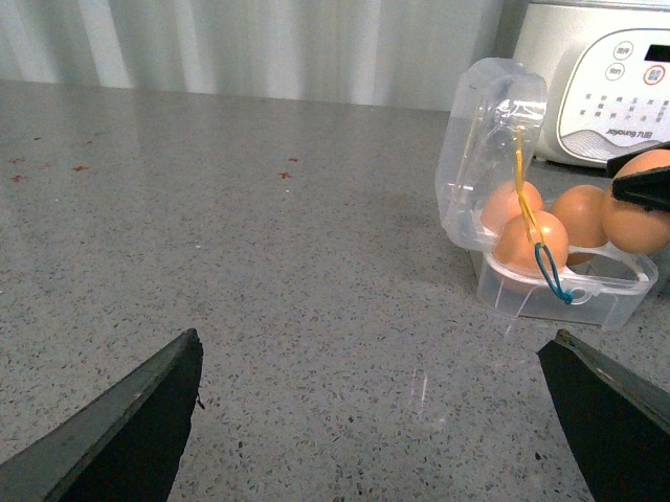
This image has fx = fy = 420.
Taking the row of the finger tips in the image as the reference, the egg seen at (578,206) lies above it.
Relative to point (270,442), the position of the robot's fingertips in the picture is higher.
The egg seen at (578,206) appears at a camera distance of 27.7 cm.
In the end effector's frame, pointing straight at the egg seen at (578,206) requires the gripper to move down.
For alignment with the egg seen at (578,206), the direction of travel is right.
